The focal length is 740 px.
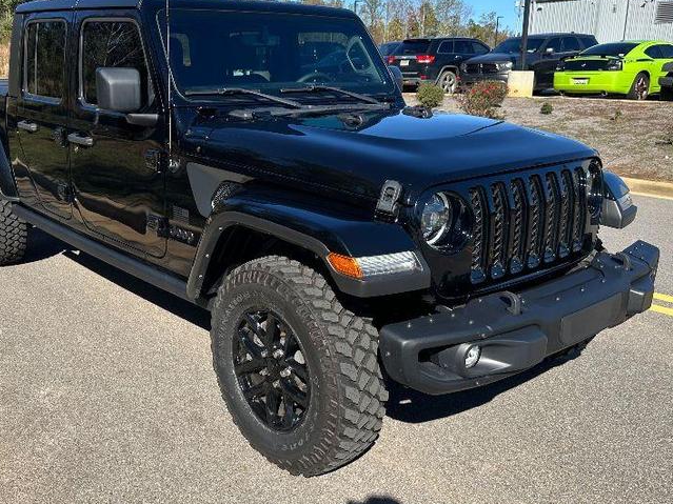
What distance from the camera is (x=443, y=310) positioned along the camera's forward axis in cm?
293

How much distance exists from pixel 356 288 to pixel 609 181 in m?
1.90

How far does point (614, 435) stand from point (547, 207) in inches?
44.3

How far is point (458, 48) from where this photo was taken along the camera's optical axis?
21599 millimetres

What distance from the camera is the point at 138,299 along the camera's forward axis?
513cm

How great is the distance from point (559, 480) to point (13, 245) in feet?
14.1

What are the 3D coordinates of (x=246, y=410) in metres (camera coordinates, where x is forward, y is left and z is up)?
(3.30, 0.40, -0.71)

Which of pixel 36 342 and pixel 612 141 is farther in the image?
pixel 612 141

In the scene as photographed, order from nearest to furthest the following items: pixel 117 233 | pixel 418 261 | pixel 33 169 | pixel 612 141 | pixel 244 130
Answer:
pixel 418 261 → pixel 244 130 → pixel 117 233 → pixel 33 169 → pixel 612 141

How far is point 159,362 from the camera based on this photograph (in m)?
4.15

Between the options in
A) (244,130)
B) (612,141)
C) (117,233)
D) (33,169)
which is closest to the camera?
(244,130)

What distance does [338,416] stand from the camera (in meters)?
2.82

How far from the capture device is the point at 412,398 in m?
3.83

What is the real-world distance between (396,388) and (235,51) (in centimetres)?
201

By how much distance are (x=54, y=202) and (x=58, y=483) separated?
2319mm

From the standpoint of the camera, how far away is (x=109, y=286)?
5.38 meters

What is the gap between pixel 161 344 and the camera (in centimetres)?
439

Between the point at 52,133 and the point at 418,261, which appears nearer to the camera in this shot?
the point at 418,261

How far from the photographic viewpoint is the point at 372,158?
2.99 metres

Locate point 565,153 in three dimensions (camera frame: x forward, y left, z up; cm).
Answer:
(346, -104, 45)

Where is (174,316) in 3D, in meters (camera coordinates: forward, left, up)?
(4.83, 1.07, -0.42)

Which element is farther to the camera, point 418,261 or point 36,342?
point 36,342

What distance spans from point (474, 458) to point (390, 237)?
1.17m
